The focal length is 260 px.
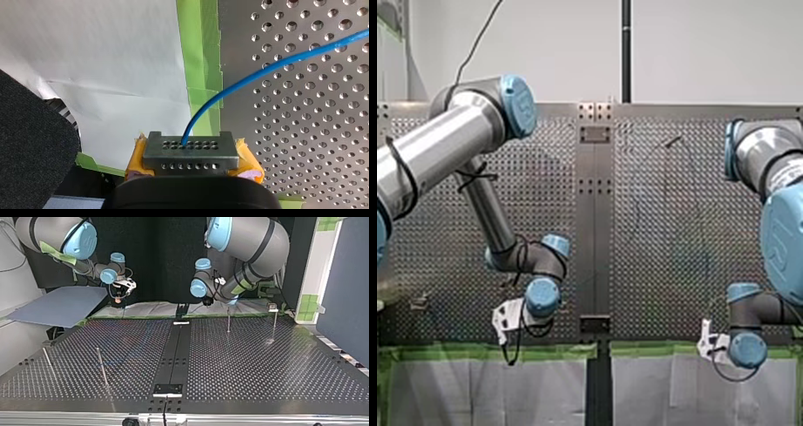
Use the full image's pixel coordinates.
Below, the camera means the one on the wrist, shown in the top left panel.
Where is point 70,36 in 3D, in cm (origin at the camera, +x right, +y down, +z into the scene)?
(-15.4, -10.0, 35.1)

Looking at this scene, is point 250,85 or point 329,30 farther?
point 250,85

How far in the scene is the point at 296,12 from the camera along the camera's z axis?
21.7 centimetres

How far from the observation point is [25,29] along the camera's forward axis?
371 mm

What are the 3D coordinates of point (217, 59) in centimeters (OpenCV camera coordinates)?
(3.3, -5.5, 27.3)

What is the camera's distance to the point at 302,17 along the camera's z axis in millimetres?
218

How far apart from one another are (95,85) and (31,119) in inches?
6.20

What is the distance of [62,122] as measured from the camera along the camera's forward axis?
502 mm

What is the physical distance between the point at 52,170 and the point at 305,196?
0.418 meters

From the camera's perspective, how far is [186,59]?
0.943ft

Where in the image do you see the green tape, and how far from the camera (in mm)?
(200,65), 286 mm

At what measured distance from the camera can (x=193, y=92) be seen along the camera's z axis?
315 mm

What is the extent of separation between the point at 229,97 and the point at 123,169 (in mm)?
306

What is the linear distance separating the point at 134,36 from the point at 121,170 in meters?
0.313

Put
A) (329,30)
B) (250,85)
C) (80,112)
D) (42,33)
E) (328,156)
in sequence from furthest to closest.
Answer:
(80,112) > (42,33) > (328,156) > (250,85) > (329,30)

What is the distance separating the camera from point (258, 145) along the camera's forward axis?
335mm

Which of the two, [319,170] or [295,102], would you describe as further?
[319,170]

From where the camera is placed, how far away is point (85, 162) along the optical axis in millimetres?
558
